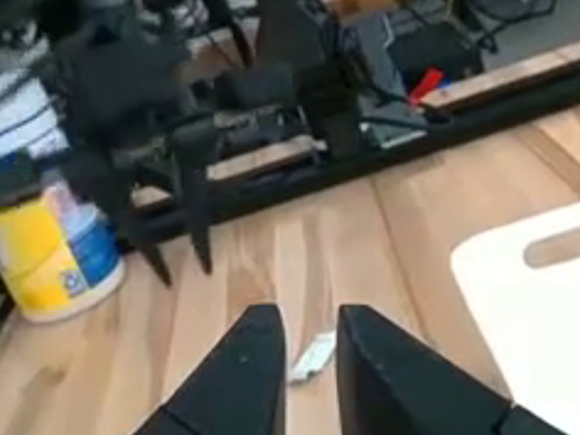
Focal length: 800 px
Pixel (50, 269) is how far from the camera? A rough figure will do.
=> 70 cm
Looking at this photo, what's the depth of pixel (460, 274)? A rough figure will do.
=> 43 cm
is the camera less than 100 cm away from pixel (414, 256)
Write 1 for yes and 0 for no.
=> 1
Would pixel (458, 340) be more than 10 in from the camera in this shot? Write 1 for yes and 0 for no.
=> 1
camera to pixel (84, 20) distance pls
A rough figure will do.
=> 43 cm
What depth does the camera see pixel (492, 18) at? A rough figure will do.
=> 367 cm
